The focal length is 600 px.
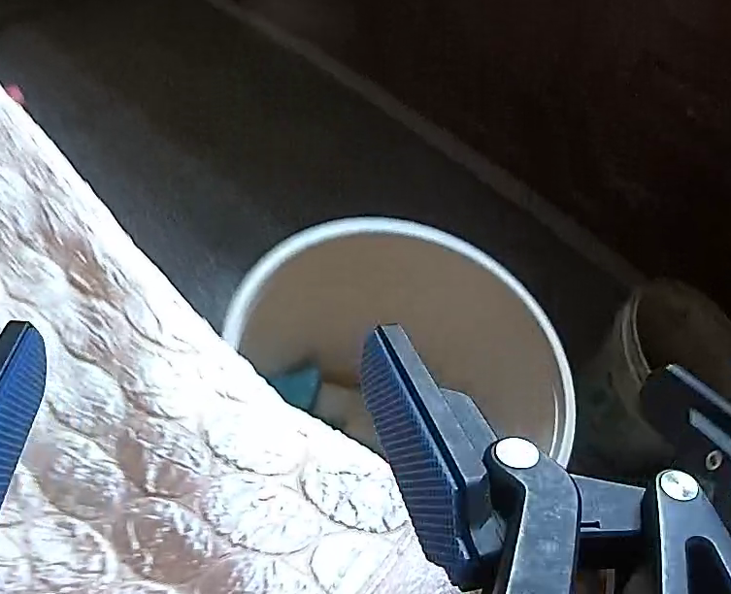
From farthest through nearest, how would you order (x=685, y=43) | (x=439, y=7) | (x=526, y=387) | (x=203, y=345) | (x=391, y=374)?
(x=439, y=7)
(x=685, y=43)
(x=526, y=387)
(x=203, y=345)
(x=391, y=374)

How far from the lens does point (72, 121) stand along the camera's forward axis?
109.3 cm

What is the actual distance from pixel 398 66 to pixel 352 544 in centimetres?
121.4

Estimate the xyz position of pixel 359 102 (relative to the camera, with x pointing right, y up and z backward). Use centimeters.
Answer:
(-0.4, 45.1, -136.0)

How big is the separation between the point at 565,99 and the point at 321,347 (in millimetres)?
777

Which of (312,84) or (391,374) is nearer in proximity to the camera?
(391,374)

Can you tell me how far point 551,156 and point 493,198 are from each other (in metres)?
0.165

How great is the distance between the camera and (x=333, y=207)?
114.8 centimetres

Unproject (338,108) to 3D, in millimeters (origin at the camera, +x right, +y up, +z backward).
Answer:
(-54, 430, -1332)

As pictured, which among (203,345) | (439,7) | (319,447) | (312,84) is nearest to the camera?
(319,447)

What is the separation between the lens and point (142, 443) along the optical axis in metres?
0.230

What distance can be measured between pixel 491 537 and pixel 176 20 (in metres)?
1.605

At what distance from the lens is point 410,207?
1200 mm

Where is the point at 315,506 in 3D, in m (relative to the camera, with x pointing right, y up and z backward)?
(-0.015, -0.078, -0.216)

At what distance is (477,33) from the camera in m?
1.105

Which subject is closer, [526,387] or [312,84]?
[526,387]

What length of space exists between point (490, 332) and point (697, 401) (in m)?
0.358

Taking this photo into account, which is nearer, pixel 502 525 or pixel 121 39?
pixel 502 525

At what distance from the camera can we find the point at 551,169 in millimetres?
1190

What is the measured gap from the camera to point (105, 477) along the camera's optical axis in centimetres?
22.3

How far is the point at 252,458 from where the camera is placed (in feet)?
0.748

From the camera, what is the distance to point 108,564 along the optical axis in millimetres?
201

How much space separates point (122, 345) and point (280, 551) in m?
0.122
